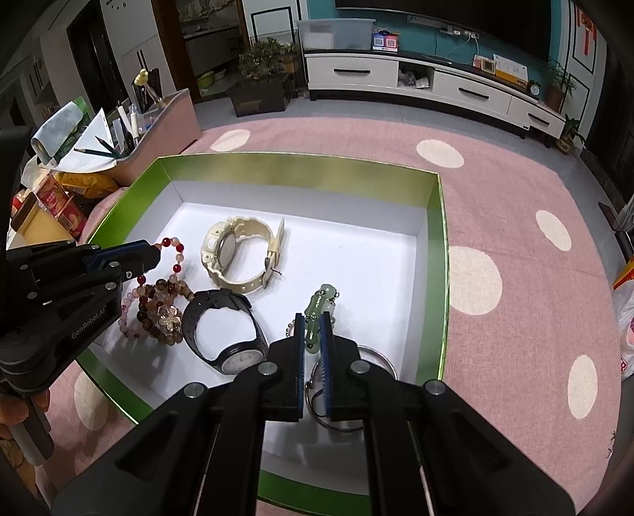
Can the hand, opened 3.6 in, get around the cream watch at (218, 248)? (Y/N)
Y

